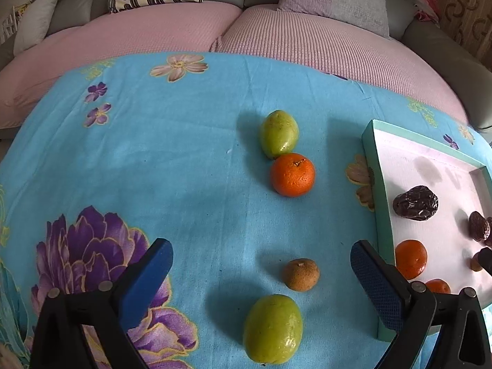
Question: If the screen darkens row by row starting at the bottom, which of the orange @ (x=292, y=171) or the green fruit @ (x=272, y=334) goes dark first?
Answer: The green fruit

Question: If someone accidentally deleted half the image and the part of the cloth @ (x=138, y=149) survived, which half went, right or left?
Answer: Right

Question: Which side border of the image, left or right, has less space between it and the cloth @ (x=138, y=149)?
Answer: Left

